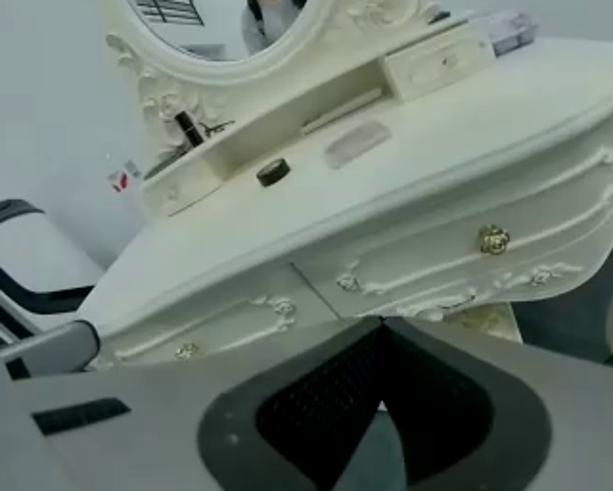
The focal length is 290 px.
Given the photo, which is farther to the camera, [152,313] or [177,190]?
[177,190]

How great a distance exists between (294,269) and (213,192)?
33.0cm

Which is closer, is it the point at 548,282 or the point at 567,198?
the point at 567,198

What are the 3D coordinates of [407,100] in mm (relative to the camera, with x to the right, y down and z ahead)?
(145, -214, 375)

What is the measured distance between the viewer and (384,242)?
0.888ft

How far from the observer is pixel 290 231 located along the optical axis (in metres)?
0.286

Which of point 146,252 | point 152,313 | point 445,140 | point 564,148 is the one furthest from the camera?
point 146,252

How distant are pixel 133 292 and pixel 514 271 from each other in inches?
19.55

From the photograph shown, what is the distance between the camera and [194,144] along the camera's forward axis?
554 millimetres

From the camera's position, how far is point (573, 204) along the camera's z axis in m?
0.203

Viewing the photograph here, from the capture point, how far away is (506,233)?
0.759 ft

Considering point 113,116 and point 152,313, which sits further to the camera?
point 113,116

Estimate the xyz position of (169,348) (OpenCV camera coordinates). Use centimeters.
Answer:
(-18.7, 14.1, 39.7)

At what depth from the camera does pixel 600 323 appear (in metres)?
0.551

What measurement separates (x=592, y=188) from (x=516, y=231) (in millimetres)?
92

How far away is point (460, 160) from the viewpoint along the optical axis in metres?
0.208

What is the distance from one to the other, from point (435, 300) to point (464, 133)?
192mm

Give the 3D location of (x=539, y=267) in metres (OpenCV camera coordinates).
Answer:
(0.252, 0.037, 0.260)

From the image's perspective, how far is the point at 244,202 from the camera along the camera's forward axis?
1.388ft

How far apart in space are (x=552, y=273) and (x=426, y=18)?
1.616ft

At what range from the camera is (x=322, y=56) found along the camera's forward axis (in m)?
0.487

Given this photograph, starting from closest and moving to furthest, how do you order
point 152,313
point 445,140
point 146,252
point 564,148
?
1. point 564,148
2. point 445,140
3. point 152,313
4. point 146,252

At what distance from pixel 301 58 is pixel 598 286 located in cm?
102.6
